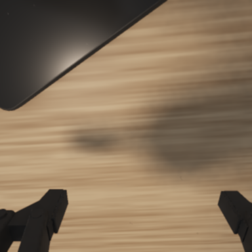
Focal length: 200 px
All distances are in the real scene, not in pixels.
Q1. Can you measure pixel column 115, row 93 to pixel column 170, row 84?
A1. They're about 3.5 cm apart.

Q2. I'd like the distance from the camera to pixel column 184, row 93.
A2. 12.2 cm or so.

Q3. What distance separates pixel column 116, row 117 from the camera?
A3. 13.0 cm.

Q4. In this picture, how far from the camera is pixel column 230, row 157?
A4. Pixel column 230, row 157 sits about 13.9 cm away.

